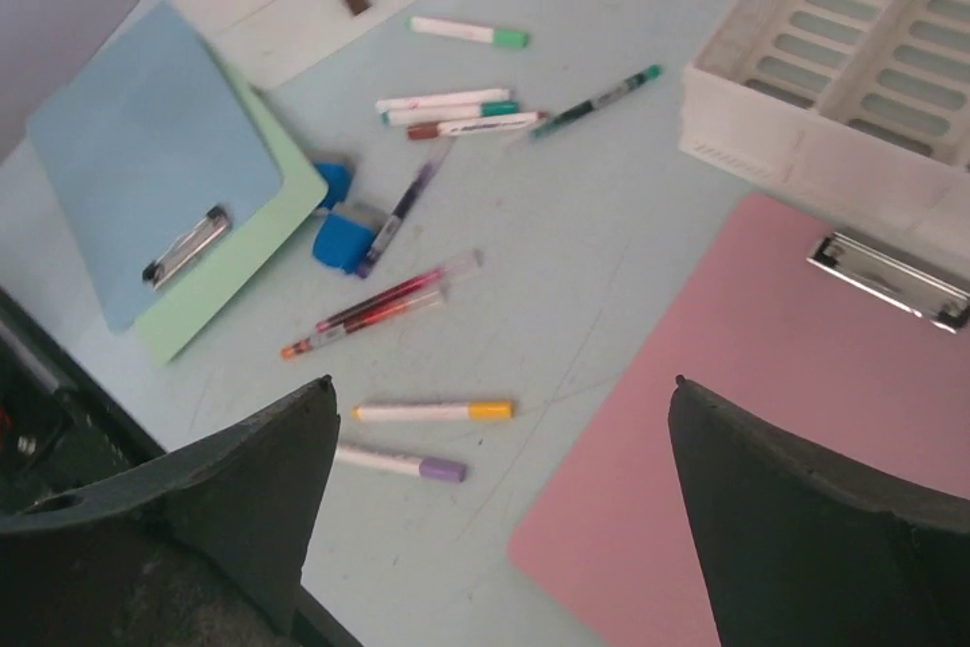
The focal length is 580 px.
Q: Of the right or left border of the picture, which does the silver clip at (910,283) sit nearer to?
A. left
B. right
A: B
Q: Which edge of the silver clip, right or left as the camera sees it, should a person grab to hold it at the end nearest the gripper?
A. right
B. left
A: B
